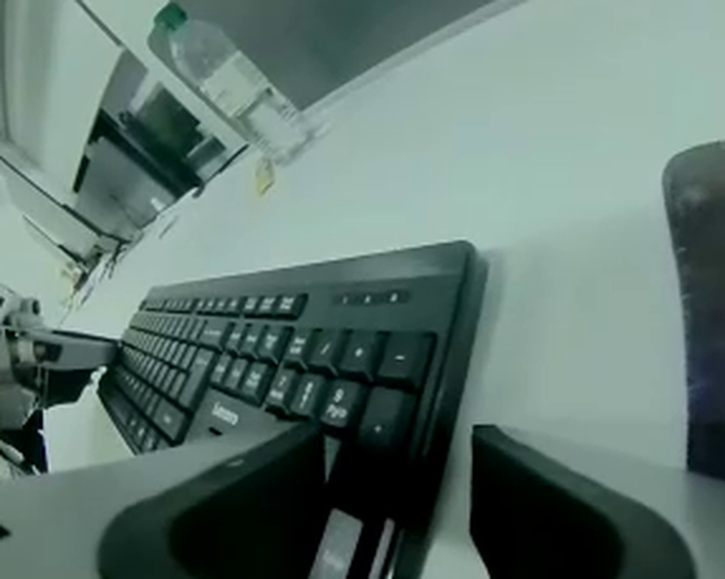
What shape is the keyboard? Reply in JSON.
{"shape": "rectangular"}
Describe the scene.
A close, tilted view of a pale tabletop shows a dark computer keyboard, with two dark gripper fingers in the foreground. A clear plastic item with a label lies further back, and part of a dark object shows at the right edge. Some robotic-looking hardware is visible at the left.
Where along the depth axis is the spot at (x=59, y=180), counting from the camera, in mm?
Approximately 1630 millimeters.
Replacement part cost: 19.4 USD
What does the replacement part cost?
The replacement part costs 19.4 USD.
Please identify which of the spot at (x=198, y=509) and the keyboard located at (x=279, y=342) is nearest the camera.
Looks like the spot at (x=198, y=509).
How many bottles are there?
Just one
